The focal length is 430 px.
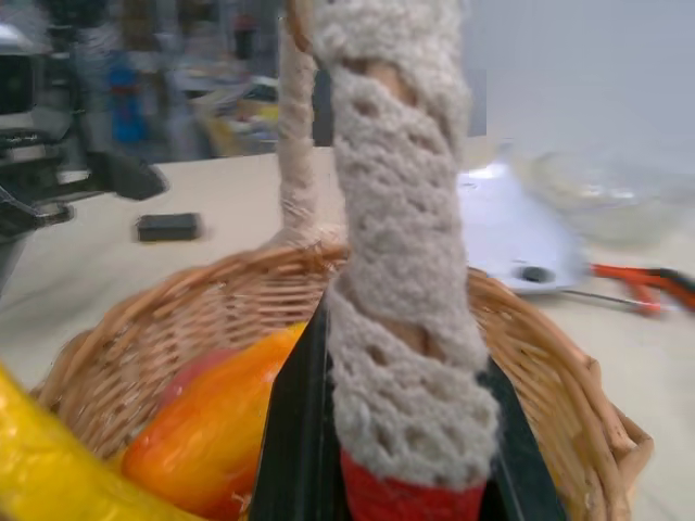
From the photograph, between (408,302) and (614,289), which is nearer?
(408,302)

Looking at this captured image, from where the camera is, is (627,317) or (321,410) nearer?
(321,410)

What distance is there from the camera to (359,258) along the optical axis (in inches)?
2.42

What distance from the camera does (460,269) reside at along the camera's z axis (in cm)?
6.2

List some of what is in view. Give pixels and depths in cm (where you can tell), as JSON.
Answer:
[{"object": "red band", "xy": [412, 496]}, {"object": "white wrap", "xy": [403, 326], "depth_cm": 5.9}]

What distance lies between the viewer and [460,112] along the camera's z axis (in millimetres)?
60

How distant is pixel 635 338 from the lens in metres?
0.327

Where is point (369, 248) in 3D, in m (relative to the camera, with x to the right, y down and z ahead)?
(0.004, -0.002, 0.060)

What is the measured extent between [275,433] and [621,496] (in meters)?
0.115

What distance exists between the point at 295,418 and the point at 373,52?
54 millimetres

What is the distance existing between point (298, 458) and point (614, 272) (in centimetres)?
41.9

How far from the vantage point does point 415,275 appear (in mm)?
58

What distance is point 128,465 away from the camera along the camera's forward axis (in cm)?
14.9

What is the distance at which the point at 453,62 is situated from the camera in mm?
61

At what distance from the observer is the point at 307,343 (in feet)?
0.244

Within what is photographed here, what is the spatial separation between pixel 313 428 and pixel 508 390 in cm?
3.2

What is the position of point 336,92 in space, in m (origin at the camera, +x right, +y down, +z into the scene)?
(-0.001, -0.024, 0.062)

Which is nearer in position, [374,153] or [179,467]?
[374,153]
